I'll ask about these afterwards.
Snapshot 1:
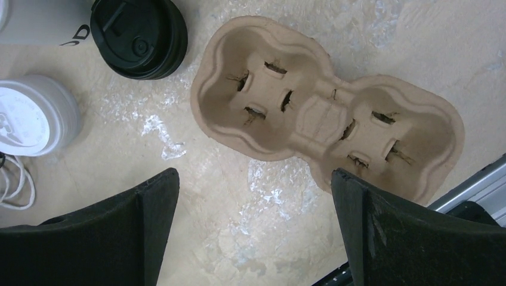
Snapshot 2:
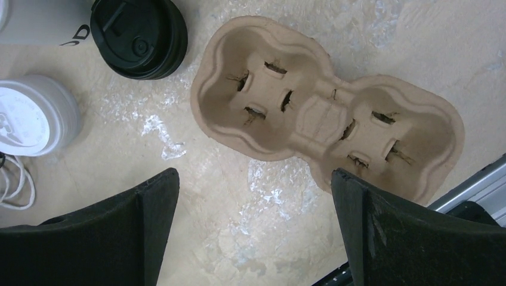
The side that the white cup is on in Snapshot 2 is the left.
